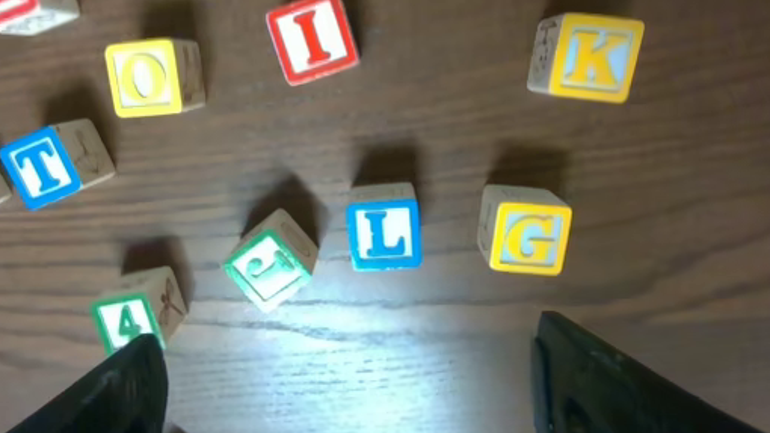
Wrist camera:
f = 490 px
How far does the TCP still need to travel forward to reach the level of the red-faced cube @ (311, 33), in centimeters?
12.7 cm
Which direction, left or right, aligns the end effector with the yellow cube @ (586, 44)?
Right
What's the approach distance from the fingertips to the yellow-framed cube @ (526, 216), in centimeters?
10.6 cm
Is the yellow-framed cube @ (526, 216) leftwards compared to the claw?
No
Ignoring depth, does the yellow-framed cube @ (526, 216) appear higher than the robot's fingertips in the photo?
Yes
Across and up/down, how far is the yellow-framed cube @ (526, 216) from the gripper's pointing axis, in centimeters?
Right 7.8 cm / down 2.4 cm
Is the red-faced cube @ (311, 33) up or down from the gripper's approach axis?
Up
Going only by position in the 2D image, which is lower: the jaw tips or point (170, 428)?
Point (170, 428)
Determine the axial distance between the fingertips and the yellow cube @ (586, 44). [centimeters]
11.7 cm
